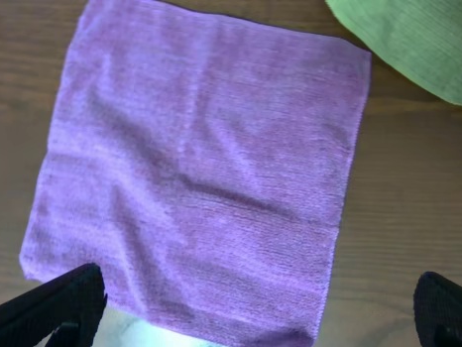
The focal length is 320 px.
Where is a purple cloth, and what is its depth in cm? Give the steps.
Position in the image: (191, 187)
Endpoints: (48, 137), (341, 206)
Apparent size = √((341 - 48)² + (206 - 137)²) = 301 px
True size ≈ 29.1 cm
Depth = focal length × true size / apparent size = 320 × 29.1 / 301 = 30.9 cm
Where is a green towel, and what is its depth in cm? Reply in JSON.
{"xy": [457, 44], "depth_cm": 26.7}
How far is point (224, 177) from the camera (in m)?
0.299
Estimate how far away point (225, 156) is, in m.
0.300
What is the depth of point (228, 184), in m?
0.298
